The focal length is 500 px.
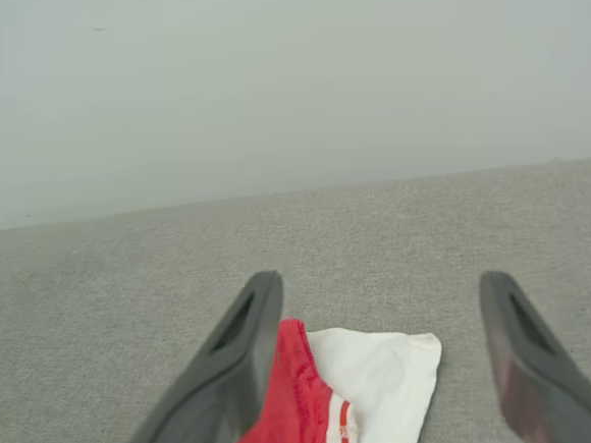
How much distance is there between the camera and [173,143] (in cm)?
69.1

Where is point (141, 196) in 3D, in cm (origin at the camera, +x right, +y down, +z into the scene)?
(-21.8, -3.6, 75.9)

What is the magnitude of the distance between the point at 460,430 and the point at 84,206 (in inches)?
27.56

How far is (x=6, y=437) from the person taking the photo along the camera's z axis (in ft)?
1.05

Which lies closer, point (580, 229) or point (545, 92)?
point (580, 229)

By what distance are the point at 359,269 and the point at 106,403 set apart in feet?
0.60

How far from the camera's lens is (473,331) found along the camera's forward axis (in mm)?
275

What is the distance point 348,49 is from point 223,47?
0.476 feet

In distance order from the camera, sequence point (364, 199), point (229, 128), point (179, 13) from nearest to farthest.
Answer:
point (364, 199) → point (179, 13) → point (229, 128)

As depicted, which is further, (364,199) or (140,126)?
(140,126)

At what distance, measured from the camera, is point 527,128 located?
561mm

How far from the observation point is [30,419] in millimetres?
327

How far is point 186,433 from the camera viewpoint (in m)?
0.07

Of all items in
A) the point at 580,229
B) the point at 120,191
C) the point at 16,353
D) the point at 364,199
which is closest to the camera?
the point at 580,229

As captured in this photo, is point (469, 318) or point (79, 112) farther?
point (79, 112)

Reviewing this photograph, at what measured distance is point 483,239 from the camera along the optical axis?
0.34 m

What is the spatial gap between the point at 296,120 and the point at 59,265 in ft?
1.00

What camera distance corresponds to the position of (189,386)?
7.9cm

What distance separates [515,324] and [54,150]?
767 millimetres

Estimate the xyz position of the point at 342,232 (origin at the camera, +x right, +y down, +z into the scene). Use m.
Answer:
(0.039, 0.009, 0.403)

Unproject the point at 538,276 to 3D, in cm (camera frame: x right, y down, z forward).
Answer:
(15.4, 3.4, 29.6)

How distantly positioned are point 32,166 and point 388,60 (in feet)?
1.75

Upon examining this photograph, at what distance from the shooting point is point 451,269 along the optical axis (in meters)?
0.33
